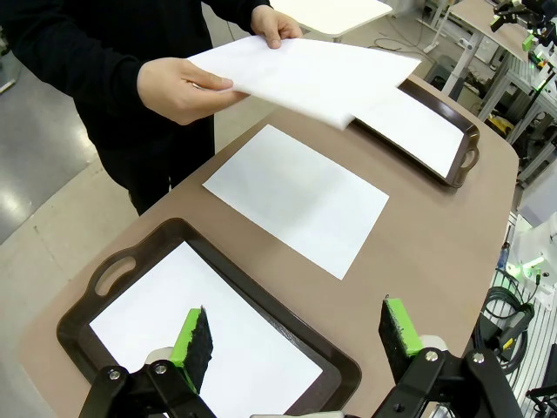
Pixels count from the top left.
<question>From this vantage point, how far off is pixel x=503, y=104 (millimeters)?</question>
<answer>about 2032 millimeters</answer>
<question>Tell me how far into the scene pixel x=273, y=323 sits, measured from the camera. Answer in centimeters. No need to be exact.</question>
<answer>about 45 centimeters</answer>
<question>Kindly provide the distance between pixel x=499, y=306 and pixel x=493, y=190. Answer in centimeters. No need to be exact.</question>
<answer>about 31 centimeters</answer>
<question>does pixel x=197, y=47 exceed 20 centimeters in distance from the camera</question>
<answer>yes</answer>
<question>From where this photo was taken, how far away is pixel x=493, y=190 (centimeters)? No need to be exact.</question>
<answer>about 65 centimeters</answer>
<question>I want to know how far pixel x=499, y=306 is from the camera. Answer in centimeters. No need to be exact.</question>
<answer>about 65 centimeters</answer>
